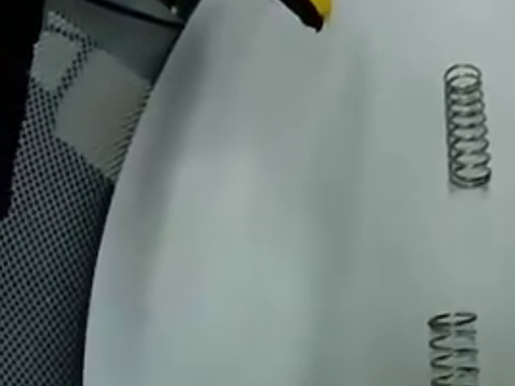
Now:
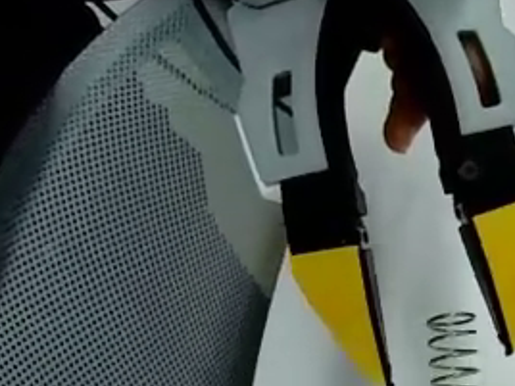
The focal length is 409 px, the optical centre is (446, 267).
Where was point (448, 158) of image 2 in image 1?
moved
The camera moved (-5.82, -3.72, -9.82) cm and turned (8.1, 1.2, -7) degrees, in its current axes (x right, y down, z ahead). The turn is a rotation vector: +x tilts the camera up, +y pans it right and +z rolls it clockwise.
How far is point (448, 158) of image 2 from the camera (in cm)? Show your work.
In image 1: it moved, so can't triangulate
Depth by eye ~ 11.6 cm
